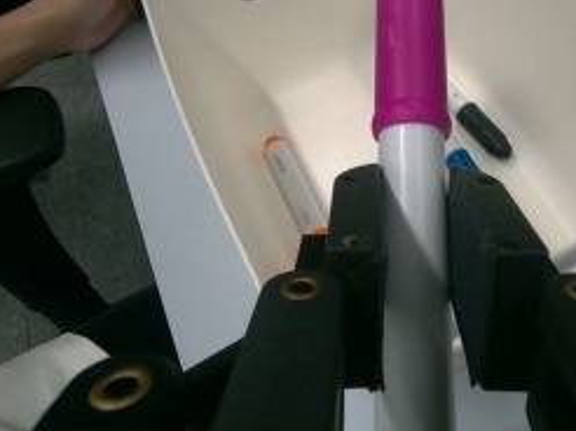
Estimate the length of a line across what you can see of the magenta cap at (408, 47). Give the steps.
True span ≈ 1.8 cm
Endpoints: (375, 48), (443, 46)
Span in the image = √((443 - 375)² + (48 - 46)²) = 68 px
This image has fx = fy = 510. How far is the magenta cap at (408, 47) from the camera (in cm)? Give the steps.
Depth = focal length × true span / span in the image = 510 × 1.8 / 68 = 13.5 cm
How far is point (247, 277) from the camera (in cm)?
33.0
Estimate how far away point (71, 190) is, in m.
1.253
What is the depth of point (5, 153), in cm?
37.4
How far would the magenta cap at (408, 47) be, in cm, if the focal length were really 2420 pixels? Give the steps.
Depth = focal length × true span / span in the image = 2420 × 1.8 / 68 = 64.1 cm
